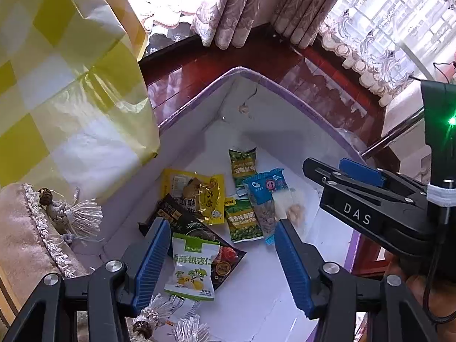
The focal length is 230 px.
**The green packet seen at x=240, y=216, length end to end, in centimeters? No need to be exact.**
About 6 cm.

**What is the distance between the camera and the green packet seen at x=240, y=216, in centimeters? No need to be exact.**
31 cm or so.

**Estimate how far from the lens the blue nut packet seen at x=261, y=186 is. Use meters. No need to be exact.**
That's 0.33 m.

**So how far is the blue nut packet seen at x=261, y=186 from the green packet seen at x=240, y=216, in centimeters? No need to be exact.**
6 cm or so.

